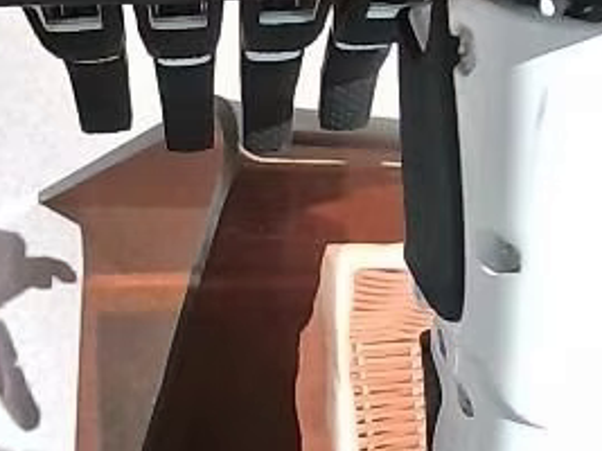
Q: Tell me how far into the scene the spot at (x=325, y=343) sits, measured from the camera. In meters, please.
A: 0.24
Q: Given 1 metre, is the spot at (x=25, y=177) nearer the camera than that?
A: Yes
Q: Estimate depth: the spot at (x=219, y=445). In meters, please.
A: 0.39
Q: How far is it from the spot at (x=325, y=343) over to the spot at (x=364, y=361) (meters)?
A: 0.07
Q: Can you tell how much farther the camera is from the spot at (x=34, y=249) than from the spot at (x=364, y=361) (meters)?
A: 0.30
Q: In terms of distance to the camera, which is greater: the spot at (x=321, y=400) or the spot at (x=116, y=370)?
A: spot at (x=116, y=370)
